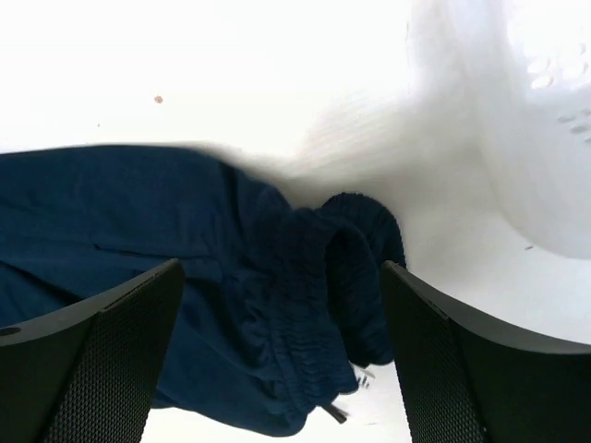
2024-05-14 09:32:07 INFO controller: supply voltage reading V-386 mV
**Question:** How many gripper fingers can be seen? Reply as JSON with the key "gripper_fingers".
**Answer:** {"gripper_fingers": 2}

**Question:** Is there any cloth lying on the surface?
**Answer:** Yes, a piece of cloth is lying on the surface.

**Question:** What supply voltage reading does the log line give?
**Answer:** The log line gives a supply voltage reading of V-386 mV.

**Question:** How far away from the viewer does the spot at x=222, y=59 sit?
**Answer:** Looking through the camera, the spot at x=222, y=59 is about 23.2 cm away.

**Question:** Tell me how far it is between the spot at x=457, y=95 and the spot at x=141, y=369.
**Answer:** In the real scene, the spot at x=457, y=95 and the spot at x=141, y=369 are separated by 21.4 cm, point to point.

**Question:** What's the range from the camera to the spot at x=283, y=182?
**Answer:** Measured from the camera, the spot at x=283, y=182 is 25.8 cm away.

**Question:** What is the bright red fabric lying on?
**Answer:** The fabric is dark blue, not red; it's on a white surface.

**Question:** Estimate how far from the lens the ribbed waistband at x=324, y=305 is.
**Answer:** The camera is separated from the ribbed waistband at x=324, y=305 by 22.3 cm.

